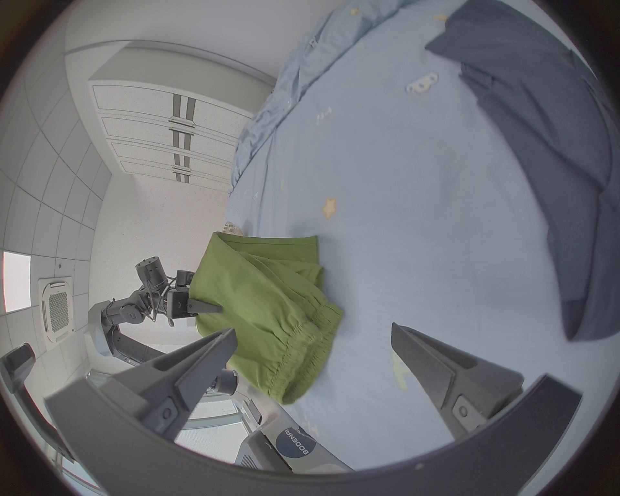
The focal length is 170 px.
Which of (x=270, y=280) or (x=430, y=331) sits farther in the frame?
(x=270, y=280)

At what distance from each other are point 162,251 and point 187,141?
237.0 cm

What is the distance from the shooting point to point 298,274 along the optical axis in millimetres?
227

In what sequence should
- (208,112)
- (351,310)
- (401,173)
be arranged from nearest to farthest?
(401,173) → (351,310) → (208,112)

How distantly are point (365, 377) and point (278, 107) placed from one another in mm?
800

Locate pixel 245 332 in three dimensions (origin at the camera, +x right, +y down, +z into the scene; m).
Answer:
(-0.106, 0.139, 0.250)

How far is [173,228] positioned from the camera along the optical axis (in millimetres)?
2509

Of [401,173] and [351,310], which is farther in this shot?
[351,310]

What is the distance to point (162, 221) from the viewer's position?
2325 millimetres

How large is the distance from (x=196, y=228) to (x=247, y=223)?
273.3cm

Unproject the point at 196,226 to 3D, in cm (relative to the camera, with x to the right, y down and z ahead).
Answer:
(-204.5, -40.1, 267.6)

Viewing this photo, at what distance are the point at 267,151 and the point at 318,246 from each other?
0.543m

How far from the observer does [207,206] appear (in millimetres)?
2471

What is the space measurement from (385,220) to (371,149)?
11.0cm

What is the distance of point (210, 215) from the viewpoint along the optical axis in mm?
2625

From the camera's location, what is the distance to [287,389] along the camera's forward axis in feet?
0.703

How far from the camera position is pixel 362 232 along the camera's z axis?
8.30 inches

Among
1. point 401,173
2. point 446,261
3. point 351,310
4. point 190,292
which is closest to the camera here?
point 446,261

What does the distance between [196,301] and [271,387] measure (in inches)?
7.74

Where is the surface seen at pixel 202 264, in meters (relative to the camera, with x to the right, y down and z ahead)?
(-0.178, 0.027, 0.250)

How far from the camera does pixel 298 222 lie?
338 mm

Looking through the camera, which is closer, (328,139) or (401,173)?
(401,173)

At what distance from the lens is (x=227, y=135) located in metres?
1.224
